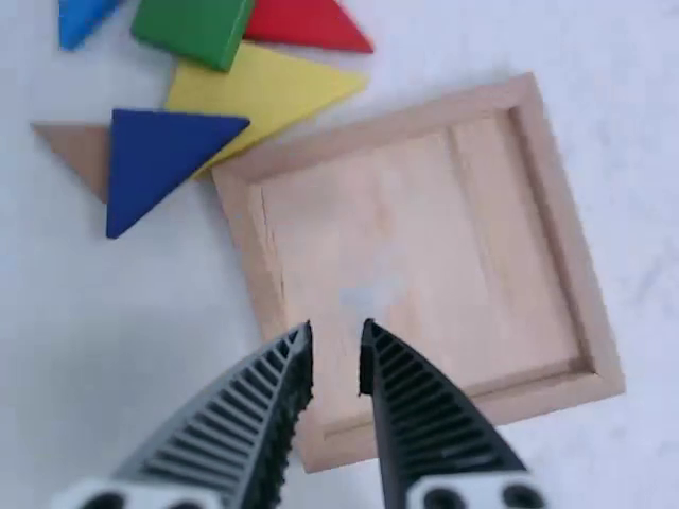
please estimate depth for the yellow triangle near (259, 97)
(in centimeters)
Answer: 17.2 centimeters.
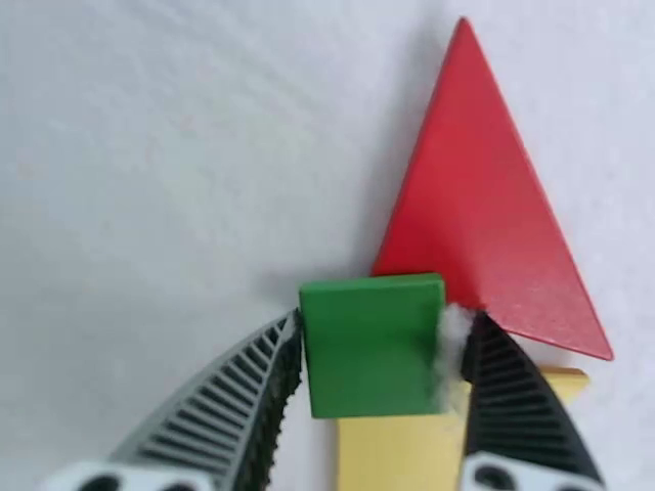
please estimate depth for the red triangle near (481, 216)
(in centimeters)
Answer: 11.8 centimeters.
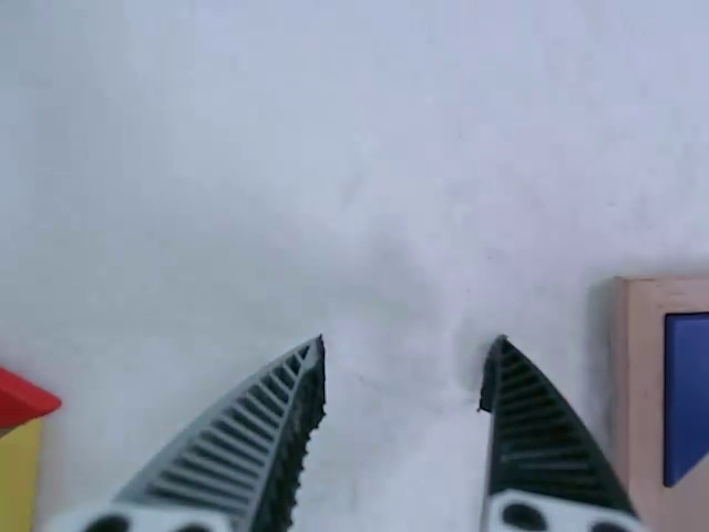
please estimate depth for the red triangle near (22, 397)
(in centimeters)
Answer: 14.2 centimeters.
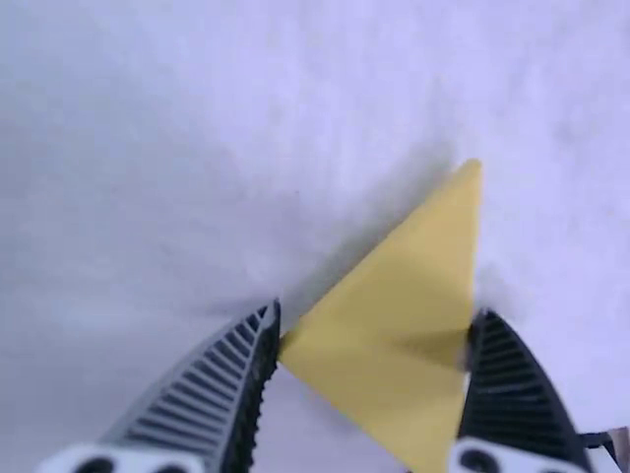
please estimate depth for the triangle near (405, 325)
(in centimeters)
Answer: 11.3 centimeters.
